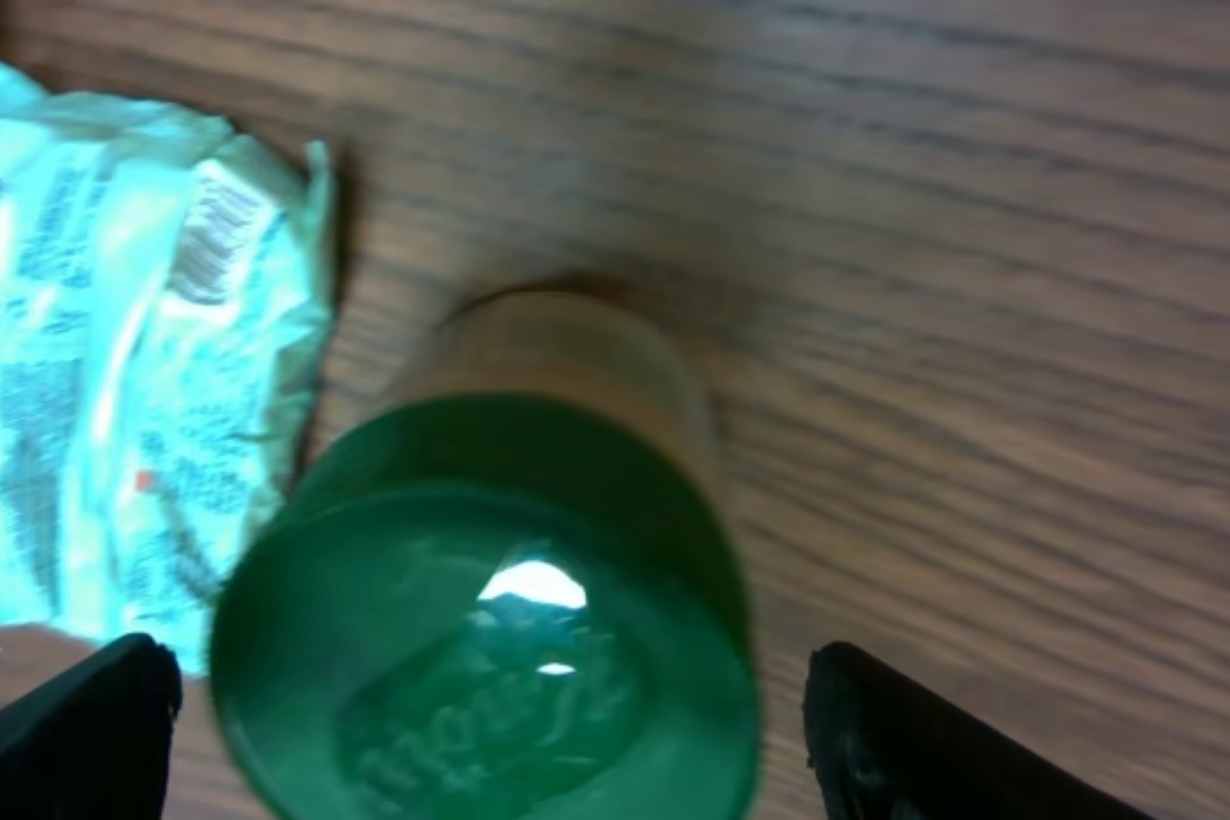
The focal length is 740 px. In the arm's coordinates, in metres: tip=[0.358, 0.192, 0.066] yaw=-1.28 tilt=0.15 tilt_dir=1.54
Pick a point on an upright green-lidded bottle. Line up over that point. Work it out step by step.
Upright green-lidded bottle: at (490, 618)
Where the gripper would land: (504, 678)
Gap right in the image ~ 0.001 m
Gap up in the image ~ 0.022 m
Image right, in the arm's axes = (cos(yaw), sin(yaw)) = (cos(-1.28), sin(-1.28)) = (0.287, -0.958)
Image up, in the arm's axes = (-sin(yaw), cos(yaw)) = (0.958, 0.287)
Move = gap right * image right + gap up * image up = 0.001 * (0.287, -0.958) + 0.022 * (0.958, 0.287) = (0.021, 0.005) m
Target = tip + move = (0.358, 0.192) + (0.021, 0.005) = (0.379, 0.197) m
Length of the move = sqrt(0.021**2 + 0.005**2) = 0.022 m
Already lined up (within 0.02 m)? 0.022 >= 0.02, so no
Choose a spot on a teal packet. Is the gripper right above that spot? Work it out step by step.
Teal packet: at (126, 388)
Where the gripper would land: (504, 678)
Gap right in the image ~ -0.084 m
Gap up in the image ~ 0.016 m
Image right, in the arm's axes = (cos(yaw), sin(yaw)) = (cos(-1.28), sin(-1.28)) = (0.287, -0.958)
Image up, in the arm's axes = (-sin(yaw), cos(yaw)) = (0.958, 0.287)
Move = gap right * image right + gap up * image up = -0.084 * (0.287, -0.958) + 0.016 * (0.958, 0.287) = (-0.009, 0.085) m
Target = tip + move = (0.358, 0.192) + (-0.009, 0.085) = (0.349, 0.277) m
Length of the move = sqrt((-0.009)**2 + 0.085**2) = 0.085 m
Lined up (within 0.02 m)? 0.085 >= 0.02, so no
